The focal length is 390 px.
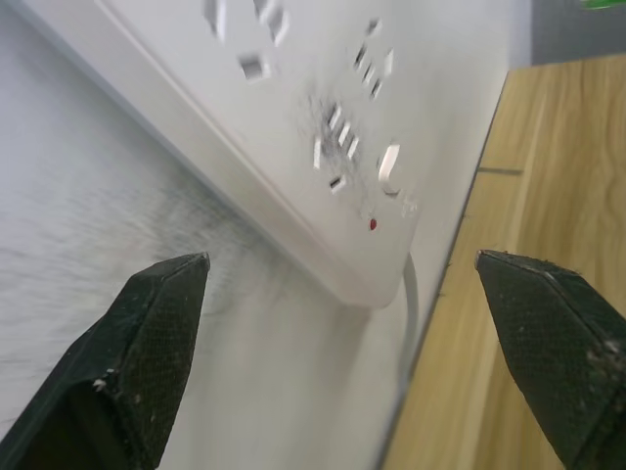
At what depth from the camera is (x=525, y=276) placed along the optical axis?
0.08 metres

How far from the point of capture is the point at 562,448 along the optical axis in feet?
0.23

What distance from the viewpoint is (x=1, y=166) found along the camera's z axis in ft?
0.26

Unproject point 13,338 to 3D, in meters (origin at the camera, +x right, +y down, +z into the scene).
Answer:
(-0.069, 0.024, 0.087)

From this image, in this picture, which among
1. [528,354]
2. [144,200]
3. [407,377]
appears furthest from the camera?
[407,377]

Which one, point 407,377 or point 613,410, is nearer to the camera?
point 613,410

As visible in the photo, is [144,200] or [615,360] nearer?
[615,360]

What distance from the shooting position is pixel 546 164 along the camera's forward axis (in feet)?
1.31

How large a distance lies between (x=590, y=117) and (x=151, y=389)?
51.1 centimetres

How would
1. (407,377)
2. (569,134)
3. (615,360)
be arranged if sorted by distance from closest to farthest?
(615,360) < (407,377) < (569,134)

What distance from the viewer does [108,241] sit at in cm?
10.1

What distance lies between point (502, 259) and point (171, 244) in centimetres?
9.0

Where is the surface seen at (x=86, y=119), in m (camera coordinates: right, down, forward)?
(-0.054, -0.027, 0.091)

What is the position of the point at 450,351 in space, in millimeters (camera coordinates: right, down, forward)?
(112, 94, 308)

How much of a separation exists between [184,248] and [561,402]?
10.1cm

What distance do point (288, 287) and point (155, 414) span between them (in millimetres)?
89

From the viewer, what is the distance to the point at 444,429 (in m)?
0.27

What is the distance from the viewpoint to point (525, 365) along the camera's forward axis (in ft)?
0.26

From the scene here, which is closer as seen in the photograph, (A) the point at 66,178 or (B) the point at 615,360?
(B) the point at 615,360

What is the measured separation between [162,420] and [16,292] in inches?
1.89

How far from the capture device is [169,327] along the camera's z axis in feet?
0.24

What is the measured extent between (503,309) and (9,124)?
117 mm

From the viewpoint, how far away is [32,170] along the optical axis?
85mm
